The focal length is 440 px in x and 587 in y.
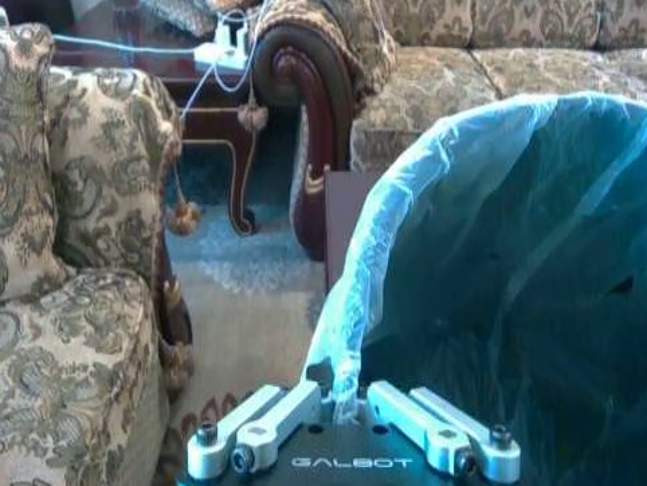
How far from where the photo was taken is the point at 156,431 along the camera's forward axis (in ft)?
3.309

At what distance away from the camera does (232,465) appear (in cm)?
12.0

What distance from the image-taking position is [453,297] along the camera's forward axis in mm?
253

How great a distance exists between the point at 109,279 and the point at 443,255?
2.558 feet

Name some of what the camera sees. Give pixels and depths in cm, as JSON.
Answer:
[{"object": "bin", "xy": [552, 306], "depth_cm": 25.7}]

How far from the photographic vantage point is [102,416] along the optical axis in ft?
2.184

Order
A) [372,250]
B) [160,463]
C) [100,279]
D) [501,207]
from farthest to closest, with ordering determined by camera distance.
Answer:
1. [160,463]
2. [100,279]
3. [501,207]
4. [372,250]

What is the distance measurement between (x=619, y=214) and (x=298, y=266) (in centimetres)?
136.2

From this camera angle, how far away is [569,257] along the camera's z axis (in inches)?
9.61

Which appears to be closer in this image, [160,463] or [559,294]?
[559,294]

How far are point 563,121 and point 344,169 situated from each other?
1.216 metres

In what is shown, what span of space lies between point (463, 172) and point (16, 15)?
6.845ft

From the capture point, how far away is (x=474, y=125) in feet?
0.658

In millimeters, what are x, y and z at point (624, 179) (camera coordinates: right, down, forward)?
(152, -24, 219)

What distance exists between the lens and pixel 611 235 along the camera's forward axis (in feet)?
0.761

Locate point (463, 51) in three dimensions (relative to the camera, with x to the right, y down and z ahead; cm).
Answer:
(56.9, -58.4, 175.4)

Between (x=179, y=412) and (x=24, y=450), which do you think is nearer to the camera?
(x=24, y=450)

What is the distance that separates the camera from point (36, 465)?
0.595 m
